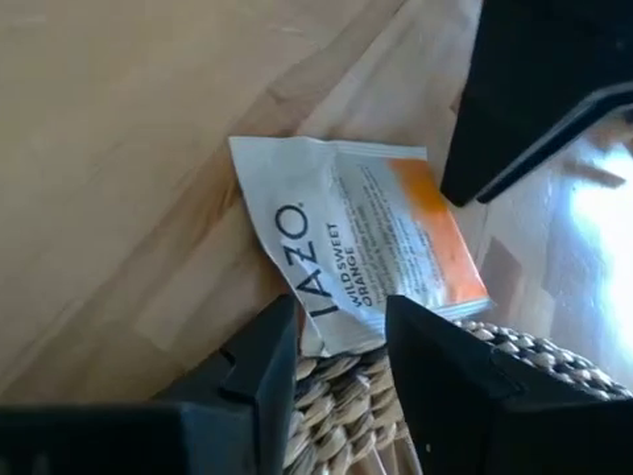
The spot at pixel (25,301) and the sachet at pixel (319,335): which of them is farther from the lens?
sachet at pixel (319,335)
If I'm looking through this camera, how far away is the spot at pixel (52,157)? Give it in inches. Leave out the unit.
3.5
I'm trying to tell which is farther from the camera, the spot at pixel (90,317) or the spot at pixel (346,227).
spot at pixel (346,227)
